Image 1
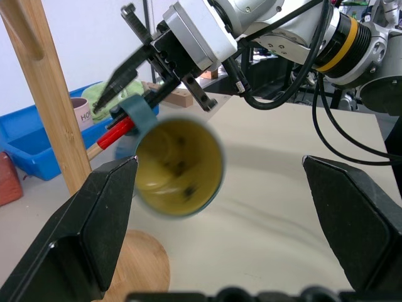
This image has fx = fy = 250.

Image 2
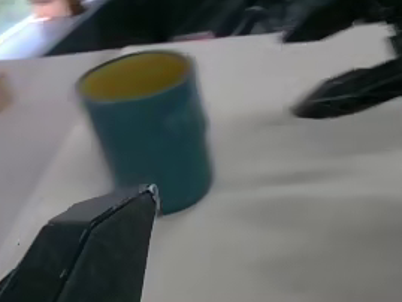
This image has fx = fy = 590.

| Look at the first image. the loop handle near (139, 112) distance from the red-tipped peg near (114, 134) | 0.030 m |
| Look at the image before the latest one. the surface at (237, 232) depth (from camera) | 0.342 m |
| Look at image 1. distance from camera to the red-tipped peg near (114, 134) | 0.198 m |
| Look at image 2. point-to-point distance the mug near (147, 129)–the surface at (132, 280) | 0.296 m |
